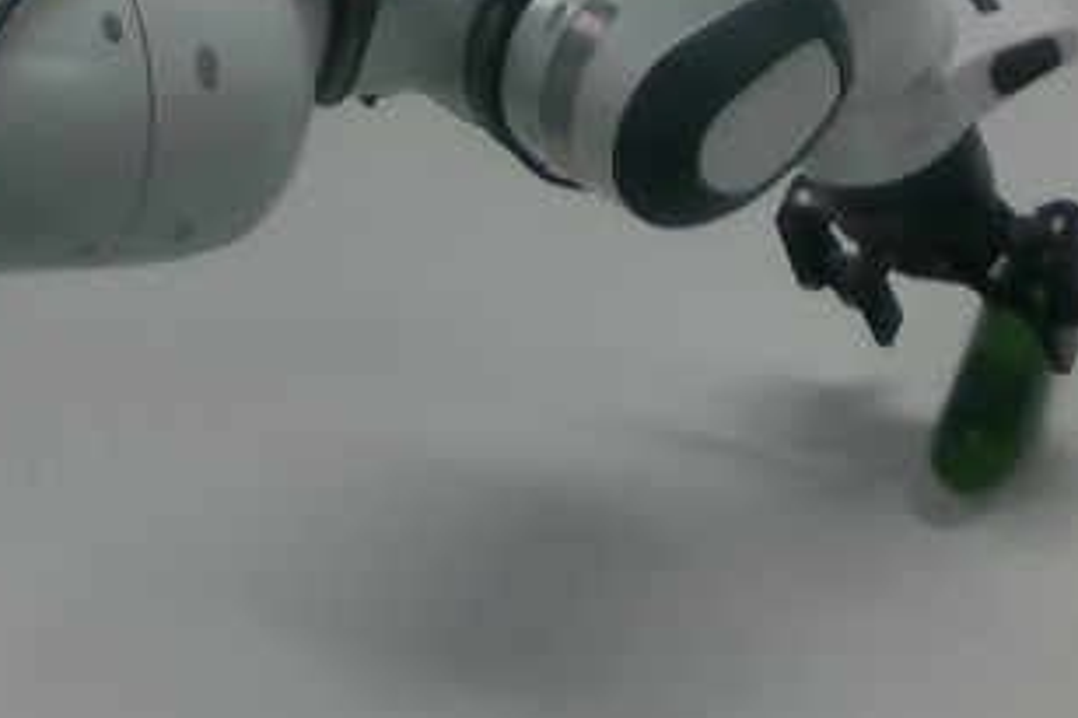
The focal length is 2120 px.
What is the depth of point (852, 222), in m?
0.935
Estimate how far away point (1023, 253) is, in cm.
96.9
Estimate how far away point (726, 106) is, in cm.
78.8
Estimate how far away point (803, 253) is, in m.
1.018
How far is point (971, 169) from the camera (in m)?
0.919
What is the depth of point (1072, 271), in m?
0.931
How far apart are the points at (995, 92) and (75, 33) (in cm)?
42.7
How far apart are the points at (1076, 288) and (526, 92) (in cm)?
28.2
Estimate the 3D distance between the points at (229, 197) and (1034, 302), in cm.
44.9
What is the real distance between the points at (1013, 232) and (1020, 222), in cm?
0.6
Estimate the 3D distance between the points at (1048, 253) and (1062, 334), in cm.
7.2
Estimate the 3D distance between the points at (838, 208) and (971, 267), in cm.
7.2
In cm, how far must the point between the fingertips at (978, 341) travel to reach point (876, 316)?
4.9
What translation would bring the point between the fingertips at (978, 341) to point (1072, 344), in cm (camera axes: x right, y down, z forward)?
3.0, -0.3, -4.9
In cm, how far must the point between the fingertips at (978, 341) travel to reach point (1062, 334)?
5.8
